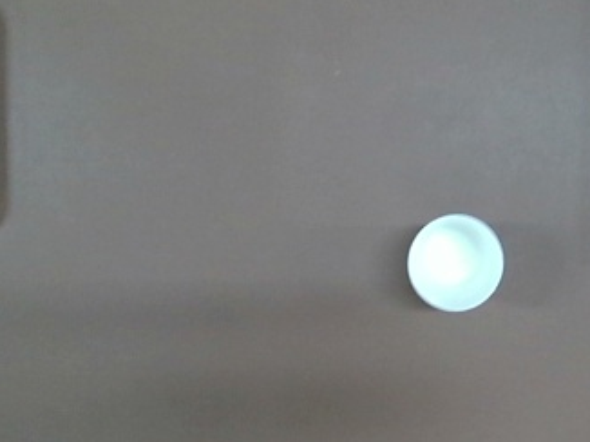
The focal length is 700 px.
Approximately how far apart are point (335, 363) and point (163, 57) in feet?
1.06

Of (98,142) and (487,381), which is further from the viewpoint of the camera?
(98,142)

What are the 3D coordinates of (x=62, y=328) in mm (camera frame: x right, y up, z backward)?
(-219, -105, -705)

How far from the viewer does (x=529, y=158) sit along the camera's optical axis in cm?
61.4

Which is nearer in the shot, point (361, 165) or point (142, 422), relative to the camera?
point (361, 165)

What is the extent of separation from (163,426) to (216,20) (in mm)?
384

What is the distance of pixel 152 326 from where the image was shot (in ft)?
2.26

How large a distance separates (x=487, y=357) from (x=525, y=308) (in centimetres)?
5.8

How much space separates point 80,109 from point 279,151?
189 mm

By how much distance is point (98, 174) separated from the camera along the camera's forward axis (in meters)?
0.69

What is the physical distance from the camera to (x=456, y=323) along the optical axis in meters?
0.63

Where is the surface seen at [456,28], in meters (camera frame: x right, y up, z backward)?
(0.145, 0.172, -0.623)

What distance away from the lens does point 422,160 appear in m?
0.63

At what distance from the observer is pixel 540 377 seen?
618 millimetres

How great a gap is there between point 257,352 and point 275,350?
0.02 meters

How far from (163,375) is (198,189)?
181mm

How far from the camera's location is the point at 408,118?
63.4 centimetres

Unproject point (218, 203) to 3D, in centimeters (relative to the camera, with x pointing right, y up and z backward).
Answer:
(-6.9, 1.5, -67.1)

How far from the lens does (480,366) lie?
0.63m

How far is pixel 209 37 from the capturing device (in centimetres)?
66.7
